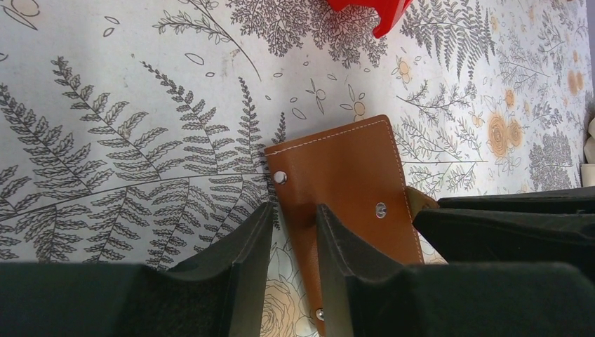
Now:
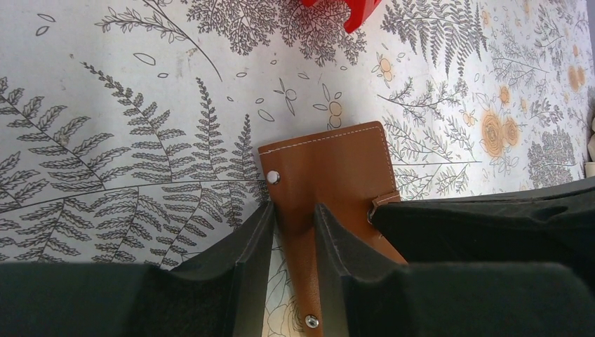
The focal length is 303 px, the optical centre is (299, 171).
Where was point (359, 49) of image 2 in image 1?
[381, 52]
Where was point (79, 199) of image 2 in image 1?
[139, 188]
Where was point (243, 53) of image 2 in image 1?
[279, 55]
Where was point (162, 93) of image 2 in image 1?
[209, 91]
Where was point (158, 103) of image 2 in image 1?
[206, 100]
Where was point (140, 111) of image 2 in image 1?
[190, 107]
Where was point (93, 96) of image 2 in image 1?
[151, 93]
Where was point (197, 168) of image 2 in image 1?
[239, 162]
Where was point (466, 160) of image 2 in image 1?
[473, 159]
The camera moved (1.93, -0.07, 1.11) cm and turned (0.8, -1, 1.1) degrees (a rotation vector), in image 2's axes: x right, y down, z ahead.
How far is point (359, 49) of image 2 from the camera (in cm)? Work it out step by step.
Match in image 1: (381, 52)
Lens distortion: small
With the camera's turn undone = (381, 52) rotated by (-0.8, 1, -1.1) degrees = (384, 55)
Disparity in x = 384 - 359 = 25 px
Pixels from centre = 384 - 299 = 85 px
Depth = (focal length * move right - pixels from centre * move ahead) / disparity = (303 * 1.93 - 85 * 1.11) / 25 = (584.79 - 94.35) / 25 = 490.44 / 25 = 19.6 cm
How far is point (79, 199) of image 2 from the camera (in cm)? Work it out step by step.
Match in image 1: (139, 188)
Lens distortion: small
With the camera's turn undone = (139, 188) rotated by (-0.8, 1, -1.1) degrees = (146, 195)
Disparity in x = 146 - 79 = 67 px
Pixels from centre = 146 - 299 = -153 px
Depth = (focal length * move right - pixels from centre * move ahead) / disparity = (303 * 1.93 - (-153) * 1.11) / 67 = (584.79 - (-169.83)) / 67 = 754.62 / 67 = 11.3 cm
